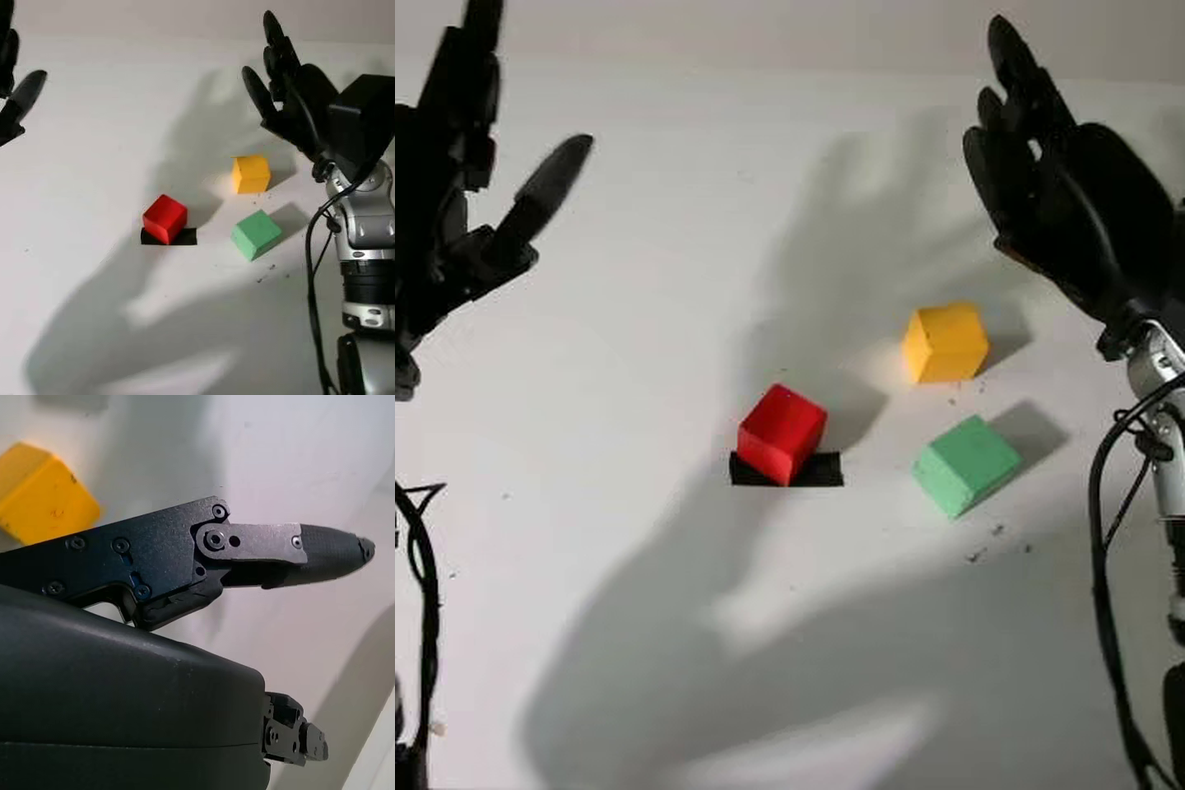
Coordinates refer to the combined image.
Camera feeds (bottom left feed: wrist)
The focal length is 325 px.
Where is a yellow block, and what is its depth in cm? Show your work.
Location: (29, 493)
Edge pixels: (2, 528), (68, 468)
Span in the image = √((68 − 2)² + (528 − 468)²) = 89 px
Actual span ≈ 4.9 cm
Distance from the camera = focal length × actual span / span in the image = 325 × 4.9 / 89 = 17.9 cm
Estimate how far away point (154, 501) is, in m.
0.300
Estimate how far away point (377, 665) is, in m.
0.796
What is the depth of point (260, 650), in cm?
69.6
